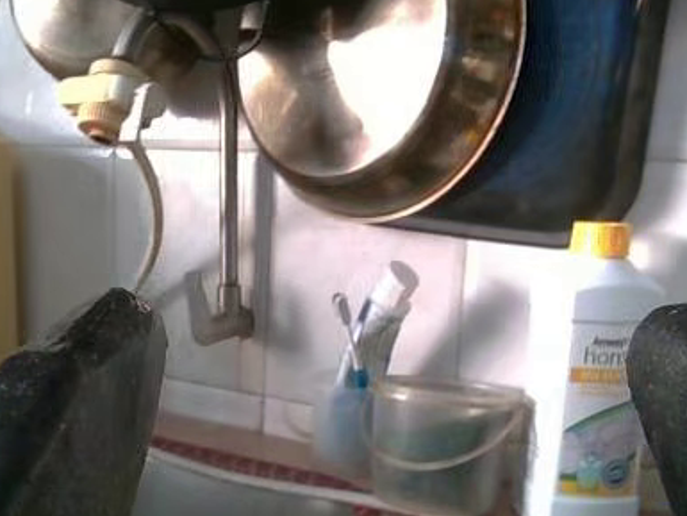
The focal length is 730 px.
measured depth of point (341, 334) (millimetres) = 651
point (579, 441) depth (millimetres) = 479
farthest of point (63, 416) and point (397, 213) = point (397, 213)
